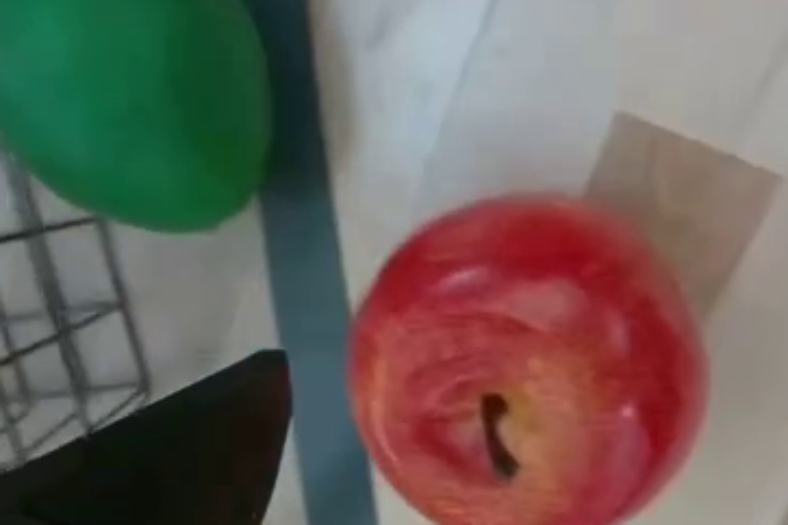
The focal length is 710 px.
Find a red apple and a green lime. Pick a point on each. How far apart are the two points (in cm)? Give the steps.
Red apple: pixel (526, 372), depth ~ 13.6 cm
Green lime: pixel (109, 46), depth ~ 14.7 cm
Difference across the image ~ 10.9 cm
Depth difference = 14.7 - 13.6 = 1.1 cm
Total distance = sqrt(difference across the image**2 + depth difference**2) = sqrt(10.9**2 + 1.1**2) = 11.0 cm
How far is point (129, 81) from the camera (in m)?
0.149
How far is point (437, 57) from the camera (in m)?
0.194
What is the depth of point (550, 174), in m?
0.194
